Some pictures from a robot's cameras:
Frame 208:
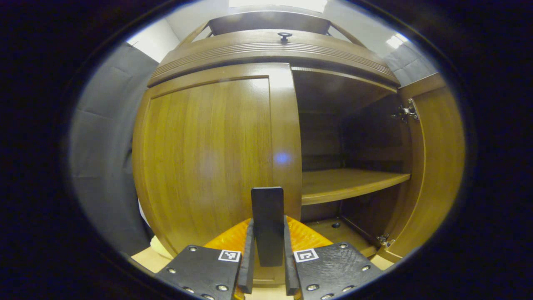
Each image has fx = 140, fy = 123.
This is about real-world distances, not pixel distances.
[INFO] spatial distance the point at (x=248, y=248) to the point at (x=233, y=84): 147 mm
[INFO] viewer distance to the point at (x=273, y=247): 83 mm
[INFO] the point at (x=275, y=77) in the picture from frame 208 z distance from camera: 107 mm
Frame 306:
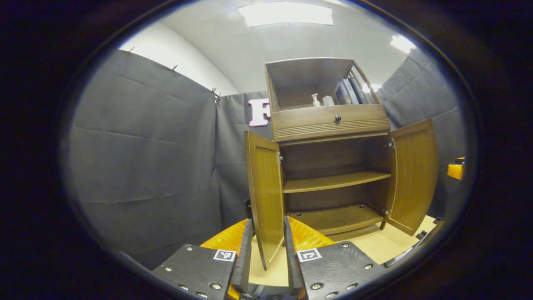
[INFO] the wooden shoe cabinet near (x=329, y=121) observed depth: 332 mm
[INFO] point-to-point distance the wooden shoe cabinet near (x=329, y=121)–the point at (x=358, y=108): 121 mm
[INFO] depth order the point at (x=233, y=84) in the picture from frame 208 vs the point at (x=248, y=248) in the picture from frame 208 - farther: The point at (x=233, y=84) in the picture from frame 208
